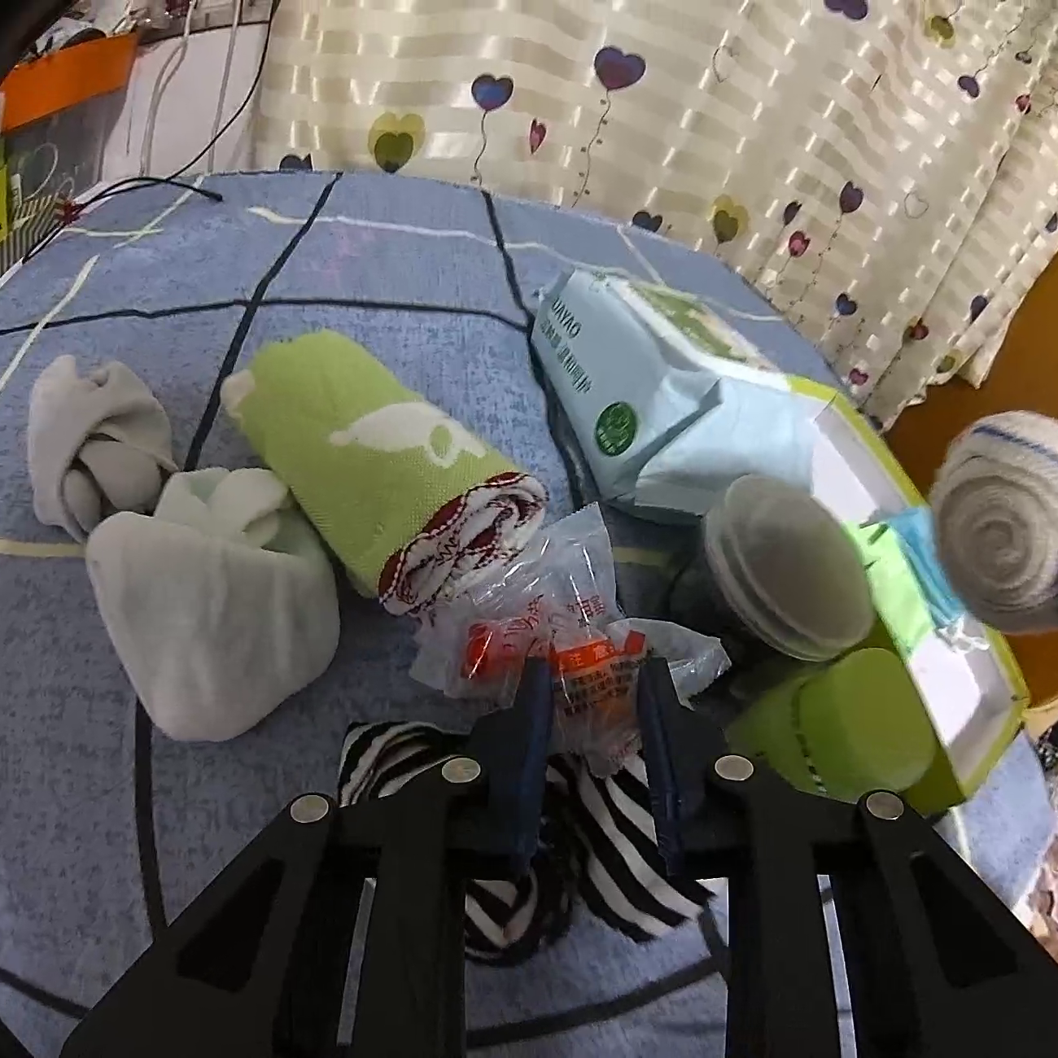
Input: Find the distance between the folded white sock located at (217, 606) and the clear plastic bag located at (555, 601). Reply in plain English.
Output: Approximately 3.4in.
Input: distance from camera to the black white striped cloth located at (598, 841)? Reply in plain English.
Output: It's roughly 4.4in from the lens.
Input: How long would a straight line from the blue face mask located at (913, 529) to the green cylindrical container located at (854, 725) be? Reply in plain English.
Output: ~8.8in
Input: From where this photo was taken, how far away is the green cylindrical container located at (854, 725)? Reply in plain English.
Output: Looks like 4.8in.
